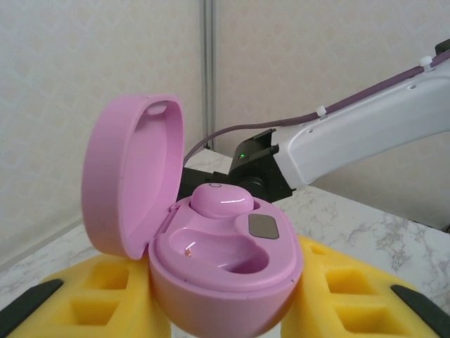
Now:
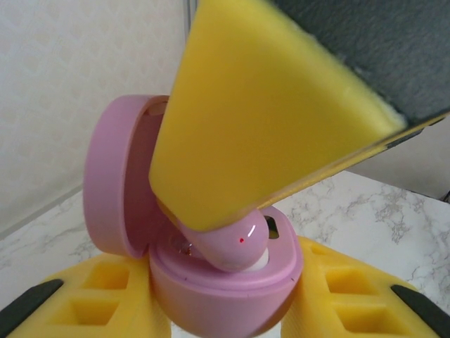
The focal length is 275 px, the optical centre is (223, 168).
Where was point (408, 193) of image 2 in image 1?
[409, 223]
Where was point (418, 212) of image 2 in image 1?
[418, 241]
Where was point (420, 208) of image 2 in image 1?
[420, 238]
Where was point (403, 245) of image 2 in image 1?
[403, 273]
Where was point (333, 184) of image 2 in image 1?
[337, 211]
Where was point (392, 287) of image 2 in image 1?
on the gripper
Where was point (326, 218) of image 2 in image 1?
[328, 245]
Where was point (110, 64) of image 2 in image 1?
hidden
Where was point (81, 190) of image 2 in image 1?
hidden
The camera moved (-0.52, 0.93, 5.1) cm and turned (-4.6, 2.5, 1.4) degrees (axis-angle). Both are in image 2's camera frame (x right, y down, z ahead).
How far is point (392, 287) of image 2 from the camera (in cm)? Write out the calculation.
Same point in image 1: it moves with the camera, so can't triangulate
Depth by eye ≈ 5.8 cm
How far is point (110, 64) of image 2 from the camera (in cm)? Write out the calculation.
Same point in image 1: hidden, so can't triangulate
Depth by eye ≈ 59.5 cm
